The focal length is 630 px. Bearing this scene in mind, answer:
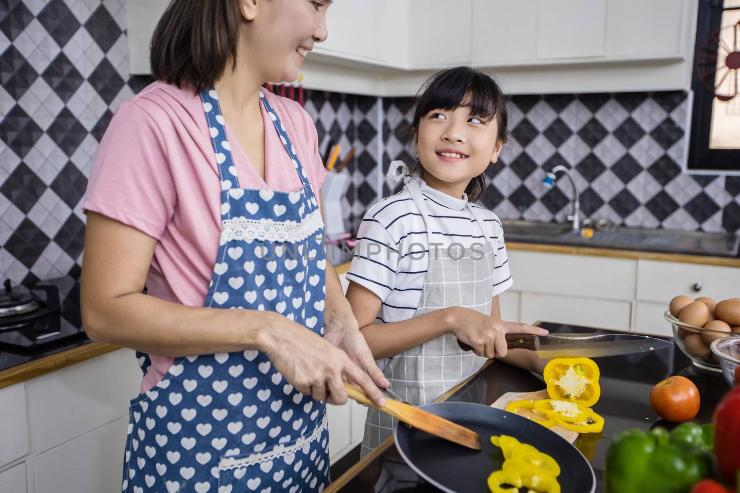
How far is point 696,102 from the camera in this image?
268 cm

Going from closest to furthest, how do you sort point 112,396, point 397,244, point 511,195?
1. point 397,244
2. point 112,396
3. point 511,195

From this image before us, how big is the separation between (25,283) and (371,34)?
1.59 metres

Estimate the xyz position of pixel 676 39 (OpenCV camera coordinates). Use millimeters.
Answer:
(1153, -780, 2381)

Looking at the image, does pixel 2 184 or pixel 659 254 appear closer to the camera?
pixel 2 184

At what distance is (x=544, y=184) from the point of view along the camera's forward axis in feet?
9.68

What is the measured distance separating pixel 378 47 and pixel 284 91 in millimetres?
461

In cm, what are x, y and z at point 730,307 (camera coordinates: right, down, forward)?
(60, 10, 106)

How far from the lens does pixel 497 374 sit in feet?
3.64

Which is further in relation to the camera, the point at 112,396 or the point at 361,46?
the point at 361,46

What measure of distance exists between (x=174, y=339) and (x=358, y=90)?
2.26 m

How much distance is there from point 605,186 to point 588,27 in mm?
723

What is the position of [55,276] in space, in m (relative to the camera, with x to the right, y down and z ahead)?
(-0.92, 0.09, 1.85)

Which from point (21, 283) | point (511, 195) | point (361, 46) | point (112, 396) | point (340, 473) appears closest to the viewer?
point (112, 396)

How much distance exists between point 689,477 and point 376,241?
72cm

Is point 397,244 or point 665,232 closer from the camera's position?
point 397,244

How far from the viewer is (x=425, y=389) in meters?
1.18

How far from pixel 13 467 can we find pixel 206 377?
678 millimetres

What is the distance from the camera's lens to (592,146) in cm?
286

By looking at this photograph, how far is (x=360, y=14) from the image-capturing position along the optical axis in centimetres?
247

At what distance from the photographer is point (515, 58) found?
2.65 meters

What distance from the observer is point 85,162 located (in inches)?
74.5

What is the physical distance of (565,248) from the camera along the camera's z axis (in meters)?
2.47
